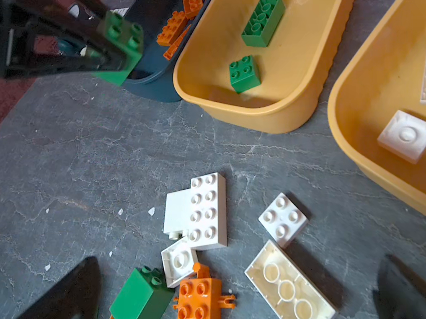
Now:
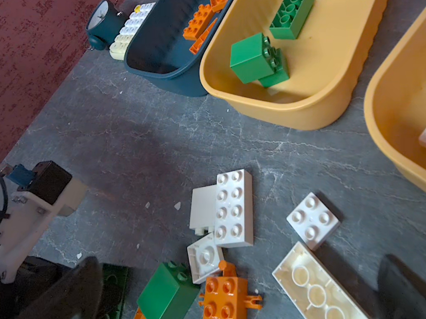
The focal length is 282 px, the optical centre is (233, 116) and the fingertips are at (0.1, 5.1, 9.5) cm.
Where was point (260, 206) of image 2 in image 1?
[233, 208]
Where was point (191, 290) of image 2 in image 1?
[165, 294]
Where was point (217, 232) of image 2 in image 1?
[191, 235]
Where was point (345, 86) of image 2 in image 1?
[312, 91]
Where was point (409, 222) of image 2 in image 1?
[369, 216]
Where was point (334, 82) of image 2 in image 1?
[302, 87]
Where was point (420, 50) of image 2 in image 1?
[378, 58]
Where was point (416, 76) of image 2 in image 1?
[375, 82]
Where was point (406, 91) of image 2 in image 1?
[366, 96]
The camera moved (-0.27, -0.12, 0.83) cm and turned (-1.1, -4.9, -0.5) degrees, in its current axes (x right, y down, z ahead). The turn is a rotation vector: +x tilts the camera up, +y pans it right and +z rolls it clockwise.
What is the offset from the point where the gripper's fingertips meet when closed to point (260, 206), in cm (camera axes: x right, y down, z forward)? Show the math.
Same point in image 1: (233, 208)
Lens distortion: small
Without the rotation = (233, 208) rotated by (1.1, 4.9, 0.5) degrees = (256, 202)
Shift in x = 256 - 260 = -4 px, too small to triangulate
Estimated depth ≈ 27.4 cm
Right of the camera ≈ 2.6 cm
Down from the camera ≈ 8.2 cm
From the fingertips = (right, down, depth) - fingertips = (2.6, 8.2, 27.4) - (0.1, 5.1, 9.5) = (2.5, 3.1, 17.9) cm
If I closed now, would that point be between the fingertips? no
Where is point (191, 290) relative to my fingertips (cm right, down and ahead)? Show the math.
Same point in image 1: (165, 294)
Lens distortion: small
Without the rotation = (165, 294) rotated by (1.1, 4.9, 0.5) degrees = (189, 283)
Shift in y = 283 - 290 = -7 px, too small to triangulate
Estimated depth ≈ 25.5 cm
Right of the camera ≈ -3.8 cm
Down from the camera ≈ 14.7 cm
From the fingertips = (right, down, depth) - fingertips = (-3.8, 14.7, 25.5) - (0.1, 5.1, 9.5) = (-3.9, 9.6, 16.0) cm
If I closed now, would that point be between the fingertips? no
